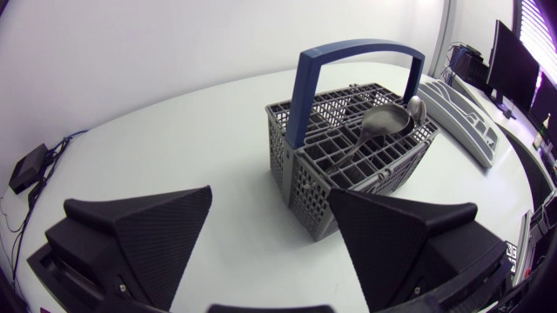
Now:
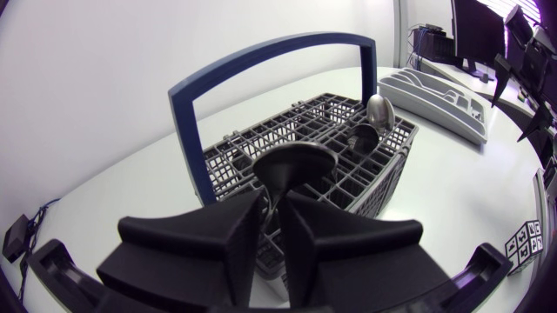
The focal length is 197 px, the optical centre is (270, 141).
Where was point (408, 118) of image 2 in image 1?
[433, 122]
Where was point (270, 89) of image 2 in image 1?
hidden
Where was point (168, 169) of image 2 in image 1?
[215, 116]
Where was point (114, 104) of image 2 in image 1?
[167, 48]
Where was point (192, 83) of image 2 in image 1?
[324, 54]
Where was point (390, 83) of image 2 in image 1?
[423, 89]
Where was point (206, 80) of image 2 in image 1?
[332, 55]
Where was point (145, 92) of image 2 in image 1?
[201, 43]
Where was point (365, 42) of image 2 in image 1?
[419, 55]
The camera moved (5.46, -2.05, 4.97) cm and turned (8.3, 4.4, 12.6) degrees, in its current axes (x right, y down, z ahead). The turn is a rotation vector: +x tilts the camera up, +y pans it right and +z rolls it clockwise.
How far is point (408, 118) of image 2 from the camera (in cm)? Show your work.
Match in image 1: (433, 122)
Lens distortion: too large to triangulate
Depth ≈ 40.2 cm
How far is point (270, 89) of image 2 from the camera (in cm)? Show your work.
Match in image 1: hidden, so can't triangulate
Depth ≈ 68.2 cm
